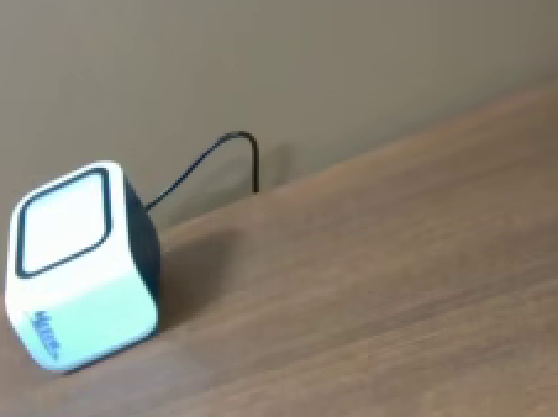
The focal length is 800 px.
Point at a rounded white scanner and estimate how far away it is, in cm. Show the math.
Position in the image: (85, 243)
Edges: (7, 301), (155, 234)
Size in pixels = √((155 - 7)² + (301 - 234)²) = 162 px
Actual size ≈ 10.2 cm
Depth = focal length · actual size / size in pixels = 800 · 10.2 / 162 = 50.4 cm
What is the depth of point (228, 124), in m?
0.64
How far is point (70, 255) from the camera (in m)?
0.51
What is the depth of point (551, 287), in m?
0.40
